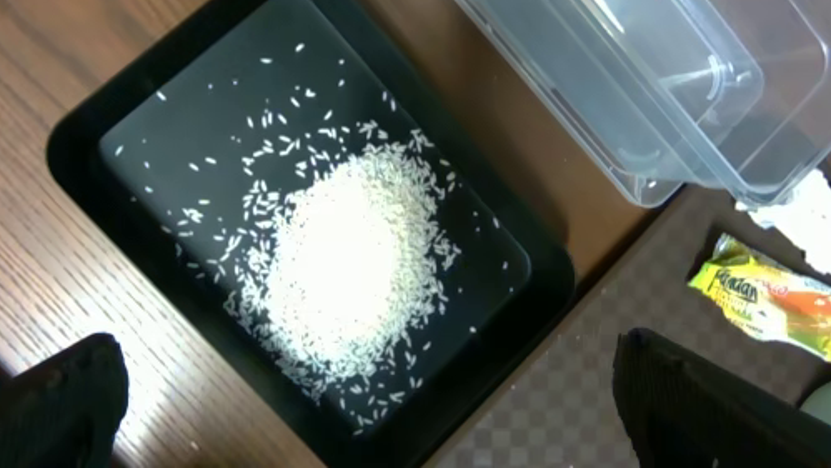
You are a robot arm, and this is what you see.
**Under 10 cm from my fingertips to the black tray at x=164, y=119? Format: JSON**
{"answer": false}

